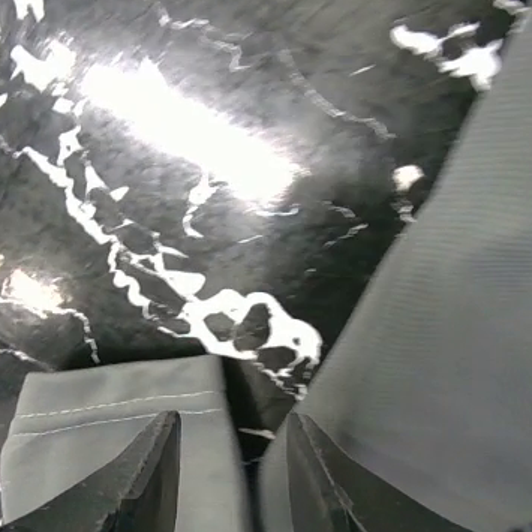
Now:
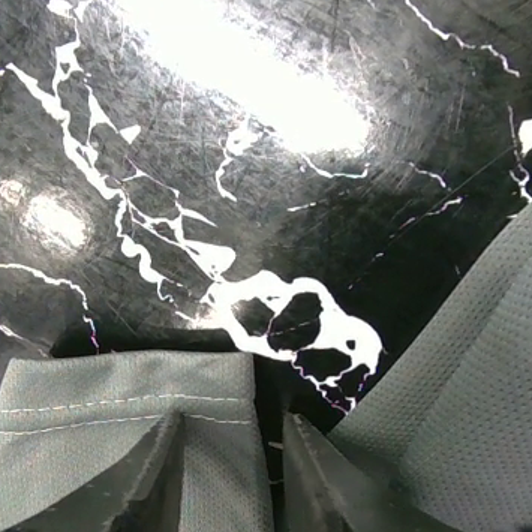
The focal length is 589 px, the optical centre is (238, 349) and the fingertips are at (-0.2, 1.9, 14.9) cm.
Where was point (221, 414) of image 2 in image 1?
[199, 407]
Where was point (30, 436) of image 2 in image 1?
[43, 437]
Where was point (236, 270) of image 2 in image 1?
[204, 291]
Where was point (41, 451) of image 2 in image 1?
[52, 450]
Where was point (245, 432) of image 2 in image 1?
[220, 420]
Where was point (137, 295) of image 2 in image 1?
[128, 317]
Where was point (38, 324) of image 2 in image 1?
[48, 347]
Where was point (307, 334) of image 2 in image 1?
[263, 336]
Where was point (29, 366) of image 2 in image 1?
[42, 378]
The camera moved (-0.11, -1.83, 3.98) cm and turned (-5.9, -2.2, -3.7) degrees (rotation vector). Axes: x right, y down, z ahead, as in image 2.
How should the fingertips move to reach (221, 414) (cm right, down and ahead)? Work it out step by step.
Same point in image 1: (199, 407)
Lens distortion: small
With the camera's turn undone = (199, 407) rotated by (5.9, 2.2, 3.7) degrees = (220, 344)
Parallax in y = 344 - 414 = -70 px
Pixels from centre = 344 - 349 = -5 px
Depth = (focal length × move down - pixels from centre × move ahead) / parallax = (589 × (-1.83) - (-5) × 3.98) / (-70) = (-1077.87 - (-19.9)) / (-70) = -1057.97 / (-70) = 15.1 cm
Right of the camera = (x - centre x) × depth / focal length = (221 - 238) × 15.1 / 589 = -0.4 cm
Down from the camera = (y - centre y) × depth / focal length = (414 - 349) × 15.1 / 589 = 1.7 cm
From the fingertips = (right, down, depth) - fingertips = (-0.4, 1.7, 15.1) - (-0.2, 1.9, 14.9) = (-0.2, -0.2, 0.2) cm
Between the fingers? yes
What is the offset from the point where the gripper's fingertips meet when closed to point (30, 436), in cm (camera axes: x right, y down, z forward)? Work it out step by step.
Same point in image 1: (43, 437)
Lens distortion: small
With the camera's turn undone = (43, 437) rotated by (5.9, 2.2, 3.7) degrees = (66, 363)
Parallax in y = 363 - 436 = -73 px
Pixels from centre = 363 - 349 = 14 px
Depth = (focal length × move down - pixels from centre × move ahead) / parallax = (589 × (-1.83) - 14 × 3.98) / (-73) = (-1077.87 - 55.72) / (-73) = -1133.59 / (-73) = 15.5 cm
Right of the camera = (x - centre x) × depth / focal length = (30 - 238) × 15.5 / 589 = -5.5 cm
Down from the camera = (y - centre y) × depth / focal length = (436 - 349) × 15.5 / 589 = 2.3 cm
From the fingertips = (right, down, depth) - fingertips = (-5.5, 2.3, 15.5) - (-0.2, 1.9, 14.9) = (-5.3, 0.4, 0.6) cm
Between the fingers? no
